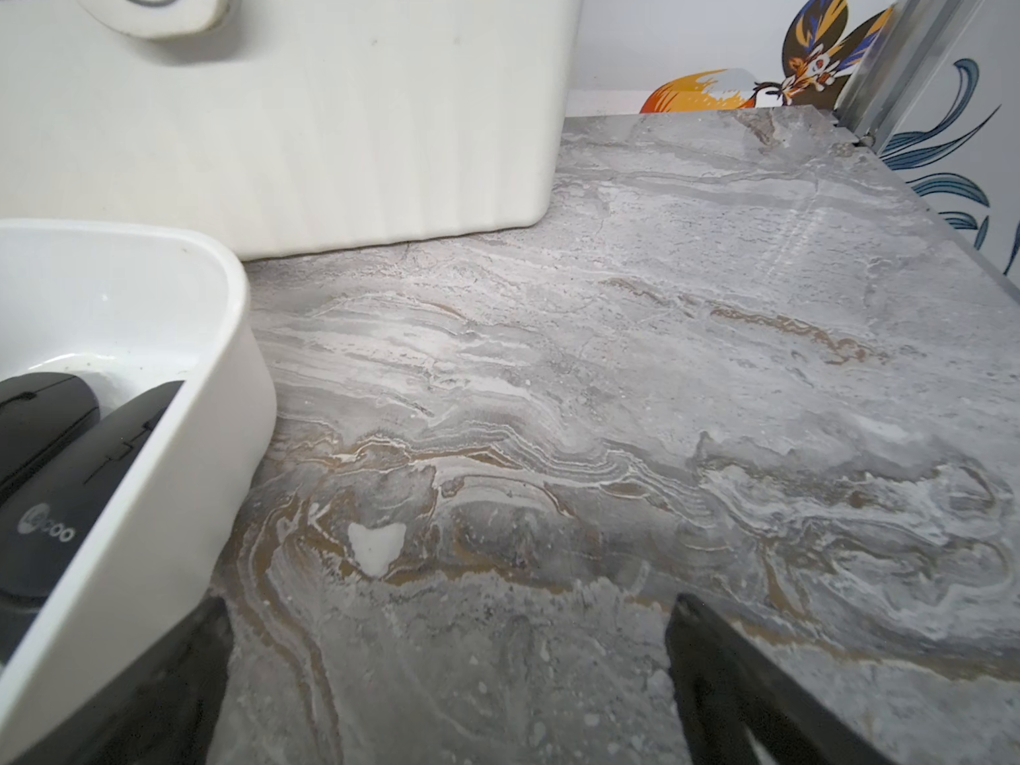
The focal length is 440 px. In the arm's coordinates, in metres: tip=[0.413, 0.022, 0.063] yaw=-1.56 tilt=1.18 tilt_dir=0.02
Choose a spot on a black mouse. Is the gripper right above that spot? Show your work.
Black mouse: pixel (35, 531)
Going straight down, the gripper lands at: (462, 669)
Error right in the image ≈ -0.121 m
Error up in the image ≈ 0.025 m
Image right, in the arm's axes = (cos(yaw), sin(yaw)) = (cos(-1.56), sin(-1.56)) = (0.011, -1.000)
Image up, in the arm's axes = (-sin(yaw), cos(yaw)) = (1.000, 0.011)
Move = error right × image right + error up × image up = -0.121 × (0.011, -1.000) + 0.025 × (1.000, 0.011) = (0.024, 0.121) m
Target = tip + move = (0.413, 0.022) + (0.024, 0.121) = (0.437, 0.143) m
Length of the move = √(0.024² + 0.121²) = 0.123 m
Lined up (within 0.02 m)? 0.123 ≥ 0.02, so no
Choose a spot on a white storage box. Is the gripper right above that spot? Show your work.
White storage box: pixel (119, 305)
Going straight down, the gripper lands at: (462, 669)
Error right in the image ≈ -0.146 m
Error up in the image ≈ 0.119 m
Image right, in the arm's axes = (cos(yaw), sin(yaw)) = (cos(-1.56), sin(-1.56)) = (0.011, -1.000)
Image up, in the arm's axes = (-sin(yaw), cos(yaw)) = (1.000, 0.011)
Move = error right × image right + error up × image up = -0.146 × (0.011, -1.000) + 0.119 × (1.000, 0.011) = (0.117, 0.147) m
Target = tip + move = (0.413, 0.022) + (0.117, 0.147) = (0.530, 0.169) m
Length of the move = √(0.117² + 0.147²) = 0.188 m
Lined up (within 0.02 m)? 0.188 ≥ 0.02, so no
